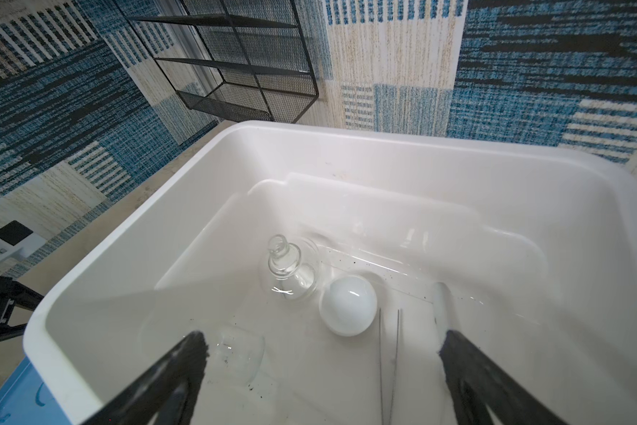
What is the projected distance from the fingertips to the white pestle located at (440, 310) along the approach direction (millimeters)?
That'd be 129 mm.
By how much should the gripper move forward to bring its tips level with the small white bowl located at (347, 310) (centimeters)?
The small white bowl located at (347, 310): 14.5 cm.
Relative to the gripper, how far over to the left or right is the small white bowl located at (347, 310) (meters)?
Close to 0.029 m to the right.
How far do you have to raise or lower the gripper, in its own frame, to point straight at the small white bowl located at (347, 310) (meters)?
It's 0.142 m down in the gripper's frame.
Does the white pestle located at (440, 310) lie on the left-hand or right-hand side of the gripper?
right
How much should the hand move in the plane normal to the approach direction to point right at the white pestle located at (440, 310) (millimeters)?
Move the gripper 130 mm to the right and 126 mm down.
